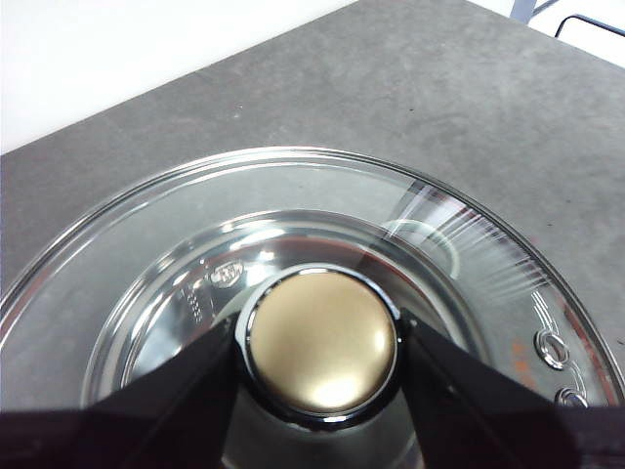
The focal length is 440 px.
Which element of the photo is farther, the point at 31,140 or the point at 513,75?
the point at 513,75

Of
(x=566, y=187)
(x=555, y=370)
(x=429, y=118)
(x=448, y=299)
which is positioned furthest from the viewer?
(x=429, y=118)

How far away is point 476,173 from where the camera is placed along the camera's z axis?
1.883 feet

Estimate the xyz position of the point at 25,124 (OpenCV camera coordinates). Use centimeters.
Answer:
(-36.4, -13.7, 55.1)

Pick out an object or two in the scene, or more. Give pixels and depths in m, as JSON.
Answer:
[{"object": "lid", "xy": [146, 264], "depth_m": 0.186}]

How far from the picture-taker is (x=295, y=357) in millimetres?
104

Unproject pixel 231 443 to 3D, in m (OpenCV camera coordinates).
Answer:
(-0.024, 0.056, 0.120)

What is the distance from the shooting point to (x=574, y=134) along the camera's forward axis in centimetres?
62.8

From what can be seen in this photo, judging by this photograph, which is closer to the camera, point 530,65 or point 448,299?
point 448,299

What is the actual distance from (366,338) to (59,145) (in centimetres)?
59.8

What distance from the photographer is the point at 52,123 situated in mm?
575

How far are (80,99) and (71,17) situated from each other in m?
0.103

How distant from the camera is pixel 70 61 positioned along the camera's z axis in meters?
0.547

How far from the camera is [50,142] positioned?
578 millimetres

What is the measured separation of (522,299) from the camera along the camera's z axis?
0.595 feet

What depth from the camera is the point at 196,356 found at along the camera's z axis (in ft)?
0.327

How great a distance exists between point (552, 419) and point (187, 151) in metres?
0.568

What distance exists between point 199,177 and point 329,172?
0.060m
